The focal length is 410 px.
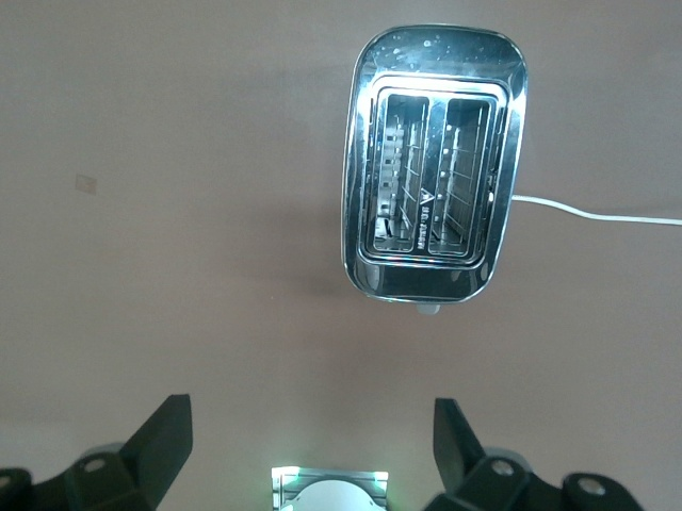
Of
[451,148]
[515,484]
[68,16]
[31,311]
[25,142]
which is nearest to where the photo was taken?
[515,484]

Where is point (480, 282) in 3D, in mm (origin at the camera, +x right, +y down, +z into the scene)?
(132, 25, 399)

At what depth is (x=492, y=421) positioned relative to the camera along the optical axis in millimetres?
651

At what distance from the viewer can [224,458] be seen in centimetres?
69.2

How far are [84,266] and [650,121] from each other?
0.799m

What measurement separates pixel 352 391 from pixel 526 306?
0.292m

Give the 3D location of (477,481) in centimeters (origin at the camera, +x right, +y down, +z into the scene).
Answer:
(3.3, 5.5, 10.0)

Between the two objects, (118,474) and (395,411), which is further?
(395,411)

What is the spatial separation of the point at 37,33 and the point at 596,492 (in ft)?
2.302

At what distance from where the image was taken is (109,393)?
26.20 inches

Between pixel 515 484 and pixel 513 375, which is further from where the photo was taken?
pixel 513 375

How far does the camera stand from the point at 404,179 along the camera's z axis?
1.469 ft

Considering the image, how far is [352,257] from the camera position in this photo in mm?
397

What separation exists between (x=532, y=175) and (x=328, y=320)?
347mm

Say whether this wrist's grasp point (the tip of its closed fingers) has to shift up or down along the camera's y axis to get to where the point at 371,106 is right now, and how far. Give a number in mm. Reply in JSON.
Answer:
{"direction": "up", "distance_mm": 191}

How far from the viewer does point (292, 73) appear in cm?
52.1

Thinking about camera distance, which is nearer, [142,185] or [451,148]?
[451,148]

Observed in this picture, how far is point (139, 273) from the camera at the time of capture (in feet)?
1.980

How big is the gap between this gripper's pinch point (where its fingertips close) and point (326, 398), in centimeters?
51.4

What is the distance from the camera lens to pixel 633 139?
0.526 metres

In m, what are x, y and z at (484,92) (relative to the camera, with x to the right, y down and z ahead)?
(0.120, -0.141, 0.349)

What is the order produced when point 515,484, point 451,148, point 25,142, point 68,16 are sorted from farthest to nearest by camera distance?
point 25,142, point 68,16, point 451,148, point 515,484

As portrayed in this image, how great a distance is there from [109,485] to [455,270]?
13.47 inches

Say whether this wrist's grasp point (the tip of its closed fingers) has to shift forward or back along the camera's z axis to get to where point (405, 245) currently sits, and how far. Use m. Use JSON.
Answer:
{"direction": "forward", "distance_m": 0.239}

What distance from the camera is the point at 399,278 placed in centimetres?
39.9

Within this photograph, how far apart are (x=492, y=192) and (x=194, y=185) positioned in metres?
0.391

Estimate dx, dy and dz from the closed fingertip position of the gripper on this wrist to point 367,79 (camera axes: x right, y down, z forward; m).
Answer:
(0.031, -0.212, 0.188)
